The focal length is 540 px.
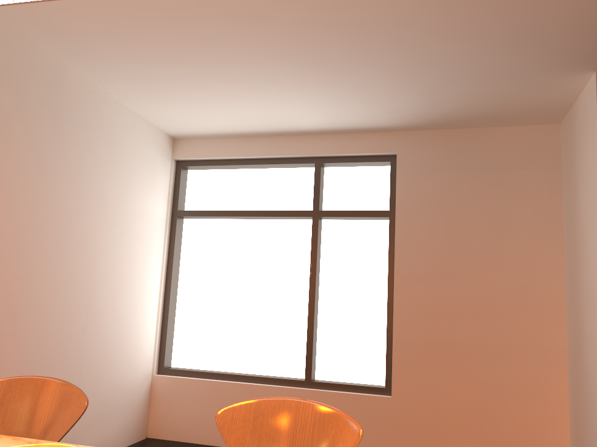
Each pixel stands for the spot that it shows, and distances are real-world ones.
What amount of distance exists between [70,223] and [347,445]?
3.27m

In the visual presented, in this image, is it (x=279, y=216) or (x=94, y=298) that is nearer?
(x=94, y=298)

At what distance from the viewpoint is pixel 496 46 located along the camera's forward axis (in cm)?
342

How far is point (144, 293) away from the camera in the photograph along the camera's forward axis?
16.8 ft

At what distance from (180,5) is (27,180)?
1.58 meters

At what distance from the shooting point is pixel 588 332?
3.80m

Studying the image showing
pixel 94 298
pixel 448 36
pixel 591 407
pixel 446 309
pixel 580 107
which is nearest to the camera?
pixel 448 36

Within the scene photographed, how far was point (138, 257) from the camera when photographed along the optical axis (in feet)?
16.5

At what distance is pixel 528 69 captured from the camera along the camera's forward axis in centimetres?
372

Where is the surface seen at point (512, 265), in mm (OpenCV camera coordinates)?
(1820, 360, 4622)

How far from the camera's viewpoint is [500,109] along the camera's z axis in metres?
4.45

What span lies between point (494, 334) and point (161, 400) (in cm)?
316

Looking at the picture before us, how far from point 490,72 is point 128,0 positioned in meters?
2.43

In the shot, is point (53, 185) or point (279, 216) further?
point (279, 216)

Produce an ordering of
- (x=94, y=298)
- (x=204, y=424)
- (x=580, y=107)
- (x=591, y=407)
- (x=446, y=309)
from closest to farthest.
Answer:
1. (x=591, y=407)
2. (x=580, y=107)
3. (x=94, y=298)
4. (x=446, y=309)
5. (x=204, y=424)

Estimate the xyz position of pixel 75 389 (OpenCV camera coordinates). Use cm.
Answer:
(-68, 50, 165)

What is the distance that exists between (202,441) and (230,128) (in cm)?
299

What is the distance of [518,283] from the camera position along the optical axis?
15.1 feet

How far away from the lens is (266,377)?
5109 millimetres

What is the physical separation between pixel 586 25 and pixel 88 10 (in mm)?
2916

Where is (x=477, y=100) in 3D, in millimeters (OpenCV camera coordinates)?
(1412, -973, 4287)

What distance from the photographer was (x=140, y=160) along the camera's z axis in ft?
16.5

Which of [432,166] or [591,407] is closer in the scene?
[591,407]
